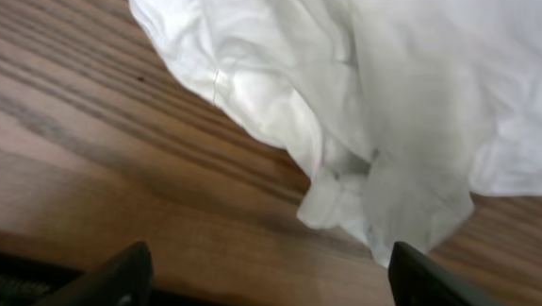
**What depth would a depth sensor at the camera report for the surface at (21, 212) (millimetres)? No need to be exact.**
It's roughly 200mm from the lens.

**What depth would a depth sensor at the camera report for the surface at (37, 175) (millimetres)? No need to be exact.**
It's roughly 190mm from the lens.

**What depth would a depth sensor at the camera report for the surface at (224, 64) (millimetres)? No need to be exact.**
It's roughly 168mm from the lens.

